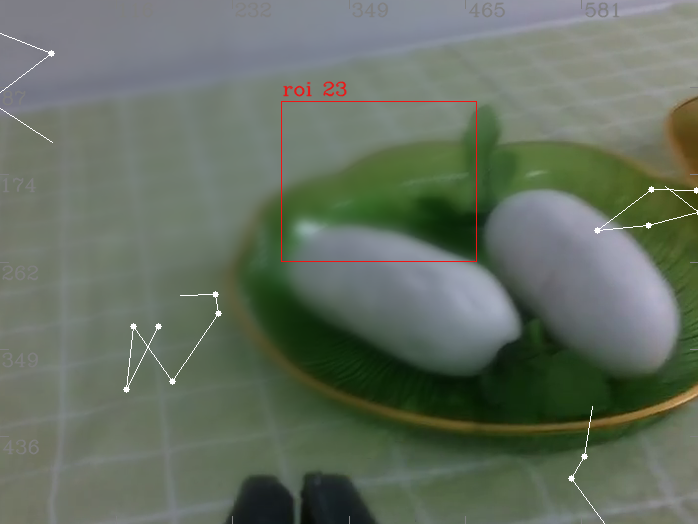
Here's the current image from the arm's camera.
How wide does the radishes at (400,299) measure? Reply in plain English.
Somewhere near 0.053 m.

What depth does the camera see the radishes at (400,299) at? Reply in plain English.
I'd say 0.394 m.

